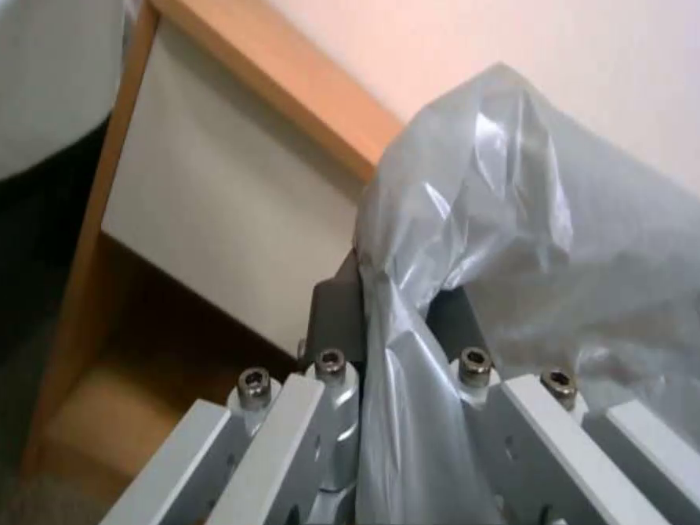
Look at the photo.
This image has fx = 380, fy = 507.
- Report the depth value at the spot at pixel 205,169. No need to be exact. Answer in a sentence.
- Seen from the camera, the spot at pixel 205,169 lies at a depth of 30 cm.
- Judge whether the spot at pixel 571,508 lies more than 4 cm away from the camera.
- yes
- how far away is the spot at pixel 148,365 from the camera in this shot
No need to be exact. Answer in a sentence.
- The spot at pixel 148,365 lies at roughly 52 cm from the camera.
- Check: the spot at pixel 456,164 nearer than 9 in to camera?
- yes
